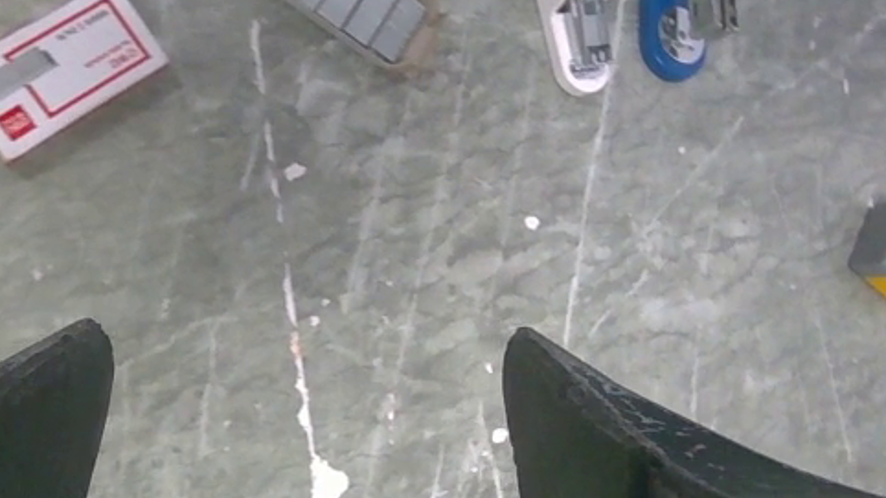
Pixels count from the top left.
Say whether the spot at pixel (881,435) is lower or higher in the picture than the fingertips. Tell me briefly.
The spot at pixel (881,435) is lower in the picture.

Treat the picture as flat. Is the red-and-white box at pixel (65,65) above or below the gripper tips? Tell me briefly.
The red-and-white box at pixel (65,65) appears above the gripper tips in the picture.

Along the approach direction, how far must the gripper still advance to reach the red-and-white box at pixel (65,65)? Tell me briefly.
Approximately 0.144 metres.

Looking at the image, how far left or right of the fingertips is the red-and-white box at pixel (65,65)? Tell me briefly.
Something like 0.091 metres to the left.

